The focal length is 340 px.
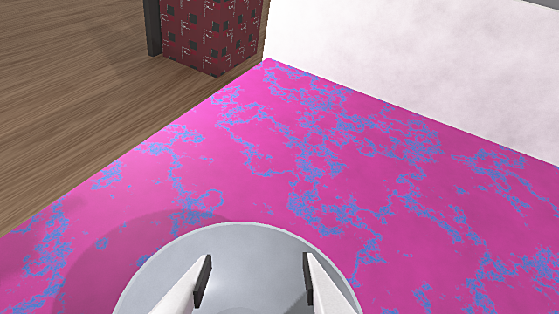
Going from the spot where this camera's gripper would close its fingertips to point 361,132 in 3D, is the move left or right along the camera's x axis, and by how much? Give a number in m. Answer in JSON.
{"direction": "right", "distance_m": 0.143}

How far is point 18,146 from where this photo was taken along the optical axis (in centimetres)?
140.2

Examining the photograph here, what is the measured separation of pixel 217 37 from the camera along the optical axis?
192.6cm

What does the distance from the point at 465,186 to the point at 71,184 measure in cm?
134.9

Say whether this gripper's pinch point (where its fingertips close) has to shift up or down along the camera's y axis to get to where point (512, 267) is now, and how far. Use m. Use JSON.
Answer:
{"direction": "down", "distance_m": 0.079}

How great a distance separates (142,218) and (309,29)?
456 millimetres

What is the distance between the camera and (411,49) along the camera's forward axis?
0.57 meters

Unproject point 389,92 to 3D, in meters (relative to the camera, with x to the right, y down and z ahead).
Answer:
(0.204, -0.119, 0.627)

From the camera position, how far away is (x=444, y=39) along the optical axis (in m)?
0.54

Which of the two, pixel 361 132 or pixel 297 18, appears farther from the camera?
pixel 297 18

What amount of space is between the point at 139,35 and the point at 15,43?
715 mm

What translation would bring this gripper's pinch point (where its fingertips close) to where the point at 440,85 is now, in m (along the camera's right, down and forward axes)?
(0.288, -0.172, 0.422)

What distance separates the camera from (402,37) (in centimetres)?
56.6

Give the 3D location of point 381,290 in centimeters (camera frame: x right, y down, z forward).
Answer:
(10.2, 13.3, 33.8)

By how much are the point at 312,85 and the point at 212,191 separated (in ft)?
1.08

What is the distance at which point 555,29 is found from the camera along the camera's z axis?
472mm

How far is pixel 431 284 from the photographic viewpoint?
352mm

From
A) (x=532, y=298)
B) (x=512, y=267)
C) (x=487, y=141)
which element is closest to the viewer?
(x=532, y=298)

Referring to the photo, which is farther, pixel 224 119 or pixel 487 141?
pixel 487 141

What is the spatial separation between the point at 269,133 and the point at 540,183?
42.5 centimetres

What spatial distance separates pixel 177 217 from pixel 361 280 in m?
0.20

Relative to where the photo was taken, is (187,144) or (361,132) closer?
(187,144)

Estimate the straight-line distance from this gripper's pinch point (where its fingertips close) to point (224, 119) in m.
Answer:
0.38

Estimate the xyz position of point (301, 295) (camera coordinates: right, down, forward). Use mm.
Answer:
(20, 122, 297)

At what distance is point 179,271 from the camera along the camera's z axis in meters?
0.28

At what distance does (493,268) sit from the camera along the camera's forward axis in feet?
1.25

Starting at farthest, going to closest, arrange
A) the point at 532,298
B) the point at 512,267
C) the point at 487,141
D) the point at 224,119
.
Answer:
the point at 487,141 > the point at 224,119 > the point at 512,267 > the point at 532,298
